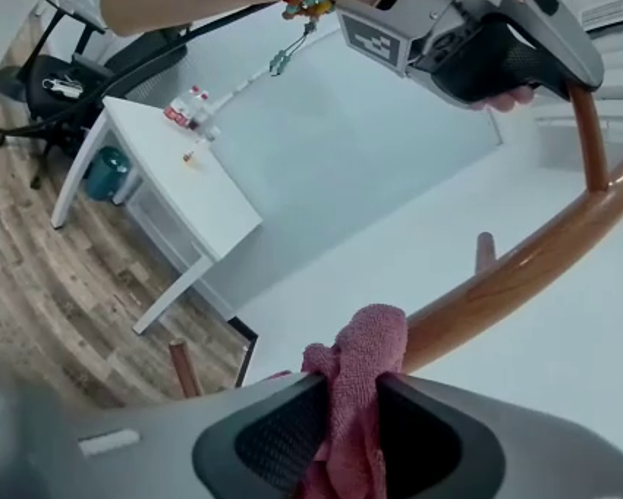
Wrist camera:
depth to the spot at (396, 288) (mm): 1089
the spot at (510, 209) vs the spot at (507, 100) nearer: spot at (507, 100)
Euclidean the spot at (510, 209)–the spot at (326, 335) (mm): 1303
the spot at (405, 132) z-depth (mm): 1154
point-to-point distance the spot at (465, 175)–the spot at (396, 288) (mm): 877
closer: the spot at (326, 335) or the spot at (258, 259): spot at (326, 335)
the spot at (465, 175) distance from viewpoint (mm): 1176
